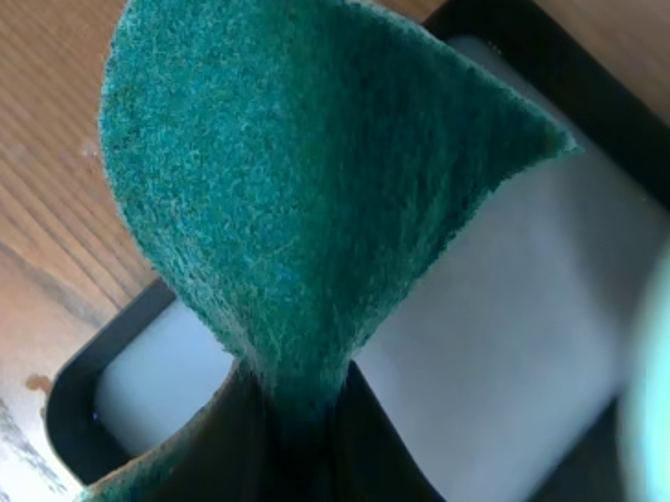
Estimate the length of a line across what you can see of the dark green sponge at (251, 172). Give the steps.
Actual span ≈ 4.9 cm
Opposite edges: (160, 272), (396, 17)
Span in pixels = sqrt((396 - 160)^2 + (272 - 17)^2) = 347 px
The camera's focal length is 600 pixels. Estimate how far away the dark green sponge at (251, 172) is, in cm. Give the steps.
Depth = focal length * actual span / span in pixels = 600 * 4.9 / 347 = 8.5 cm
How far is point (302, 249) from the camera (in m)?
0.077
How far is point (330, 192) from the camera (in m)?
0.078
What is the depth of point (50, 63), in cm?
28.4
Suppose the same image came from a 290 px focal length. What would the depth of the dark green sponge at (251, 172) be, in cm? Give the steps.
Depth = focal length * actual span / span in pixels = 290 * 4.9 / 347 = 4.1 cm
